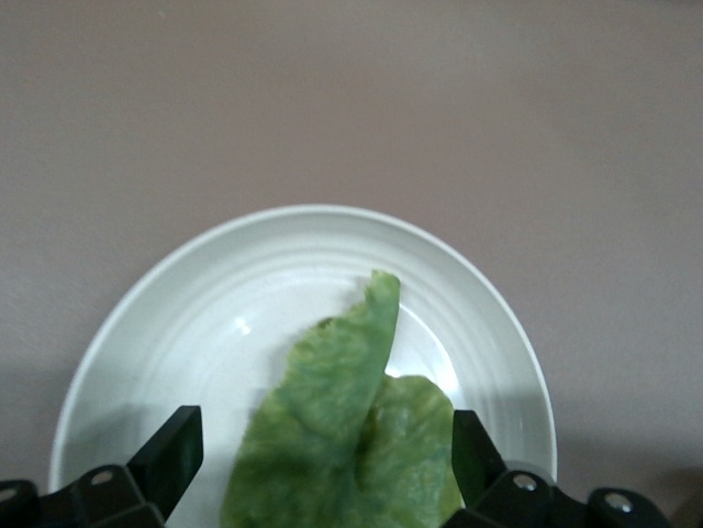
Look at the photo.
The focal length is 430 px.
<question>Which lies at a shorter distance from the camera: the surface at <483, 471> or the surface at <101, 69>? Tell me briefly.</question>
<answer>The surface at <483, 471> is closer to the camera.</answer>
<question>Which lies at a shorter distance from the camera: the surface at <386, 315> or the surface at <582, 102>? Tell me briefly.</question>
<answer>The surface at <386, 315> is closer to the camera.</answer>
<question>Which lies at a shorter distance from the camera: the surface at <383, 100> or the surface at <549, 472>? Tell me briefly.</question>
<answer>The surface at <549, 472> is closer to the camera.</answer>
